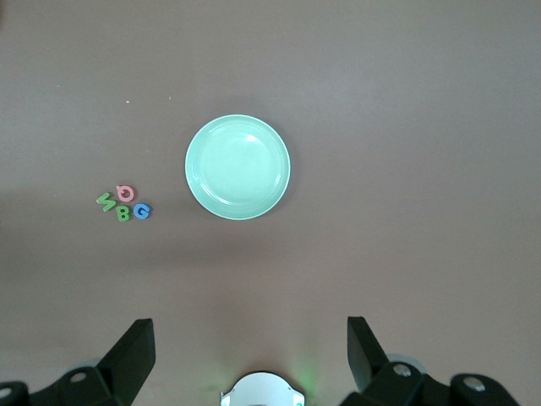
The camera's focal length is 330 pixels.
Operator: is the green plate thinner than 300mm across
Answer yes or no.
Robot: Yes.
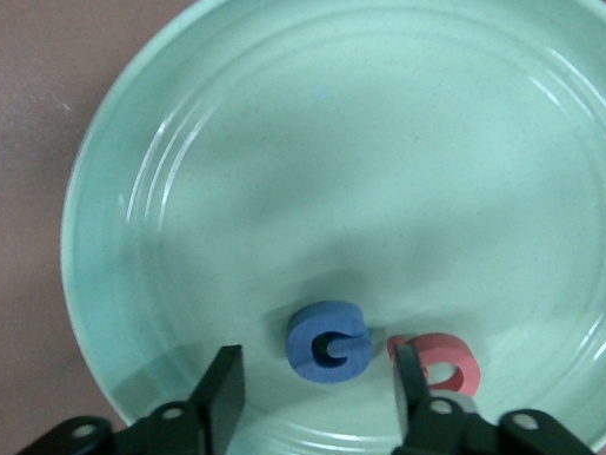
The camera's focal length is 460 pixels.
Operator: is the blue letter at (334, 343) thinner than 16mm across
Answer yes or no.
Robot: No.
